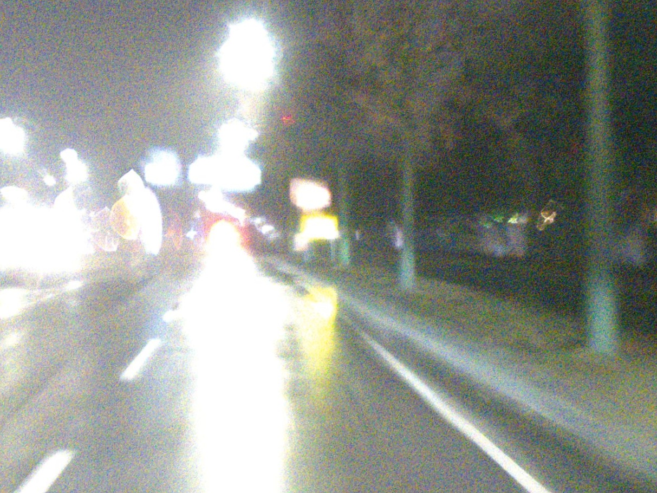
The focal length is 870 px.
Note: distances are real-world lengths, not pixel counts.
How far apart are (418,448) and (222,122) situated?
68.0m

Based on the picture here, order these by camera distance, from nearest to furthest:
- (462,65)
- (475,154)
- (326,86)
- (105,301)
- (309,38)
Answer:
(105,301) < (462,65) < (309,38) < (326,86) < (475,154)

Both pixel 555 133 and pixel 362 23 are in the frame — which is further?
pixel 555 133

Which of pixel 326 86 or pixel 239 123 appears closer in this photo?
pixel 326 86

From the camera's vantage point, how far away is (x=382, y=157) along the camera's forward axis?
133 feet

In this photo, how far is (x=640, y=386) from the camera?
26.7 ft

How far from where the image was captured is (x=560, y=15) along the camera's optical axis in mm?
11766

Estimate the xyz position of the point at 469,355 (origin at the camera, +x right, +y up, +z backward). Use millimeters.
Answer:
(1598, -1182, -10104)

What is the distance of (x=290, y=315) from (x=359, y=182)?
5.54m

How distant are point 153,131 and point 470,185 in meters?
32.7

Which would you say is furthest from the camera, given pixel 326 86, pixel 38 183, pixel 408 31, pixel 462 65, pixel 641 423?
pixel 38 183

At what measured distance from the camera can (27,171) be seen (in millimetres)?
32338

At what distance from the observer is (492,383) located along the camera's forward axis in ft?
29.6

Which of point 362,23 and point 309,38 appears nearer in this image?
point 362,23

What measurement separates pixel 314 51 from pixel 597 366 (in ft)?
73.9

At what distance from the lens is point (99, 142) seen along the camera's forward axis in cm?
7124

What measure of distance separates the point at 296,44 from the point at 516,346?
2310 cm

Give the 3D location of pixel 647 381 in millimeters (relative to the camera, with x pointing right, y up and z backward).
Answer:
(3074, -1242, -8724)

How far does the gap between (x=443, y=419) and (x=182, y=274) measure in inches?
2638

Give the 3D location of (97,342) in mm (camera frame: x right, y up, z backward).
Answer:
(-3110, -1225, -11625)

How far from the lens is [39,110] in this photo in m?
32.2

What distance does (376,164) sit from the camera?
40.8 m

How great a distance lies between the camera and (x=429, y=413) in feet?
25.3
